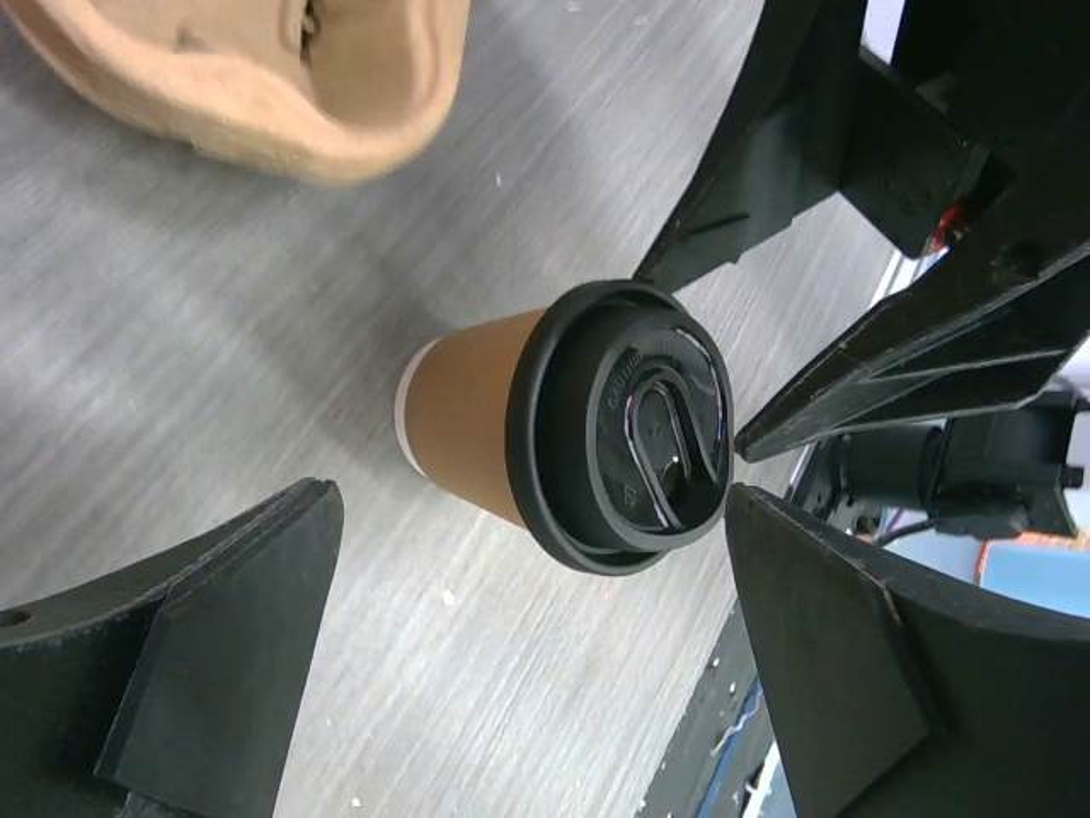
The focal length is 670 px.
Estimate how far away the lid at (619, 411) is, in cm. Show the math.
Real span ≈ 8.4 cm
Opposite edges: (619, 282), (619, 571)
Span in the image = 571 - 282 = 289 px
Depth = focal length × real span / span in the image = 670 × 8.4 / 289 = 19.5 cm
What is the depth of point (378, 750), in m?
0.254
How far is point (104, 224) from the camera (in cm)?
18.7
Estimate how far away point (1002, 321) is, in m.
0.162
